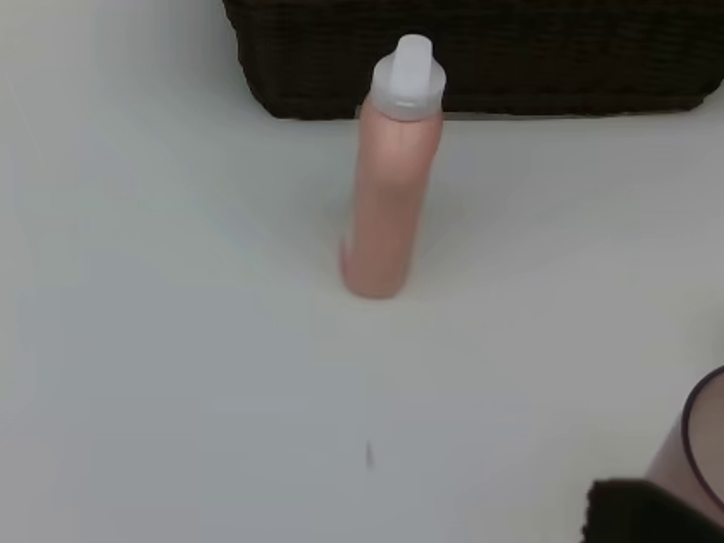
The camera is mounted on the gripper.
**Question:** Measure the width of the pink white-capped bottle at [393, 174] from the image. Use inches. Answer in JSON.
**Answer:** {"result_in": 1}

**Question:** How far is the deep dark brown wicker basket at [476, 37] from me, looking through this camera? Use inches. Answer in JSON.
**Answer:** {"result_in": 19}

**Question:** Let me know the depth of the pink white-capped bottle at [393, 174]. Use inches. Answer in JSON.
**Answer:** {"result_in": 16}

